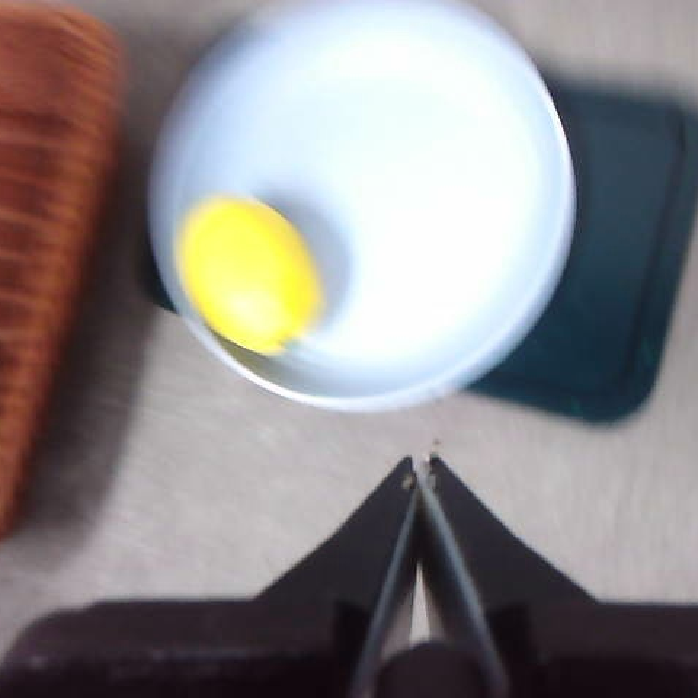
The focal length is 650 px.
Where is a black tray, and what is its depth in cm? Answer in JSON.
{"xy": [626, 291], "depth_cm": 30.4}
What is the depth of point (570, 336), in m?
0.306
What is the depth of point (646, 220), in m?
0.307
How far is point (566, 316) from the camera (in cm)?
30.8
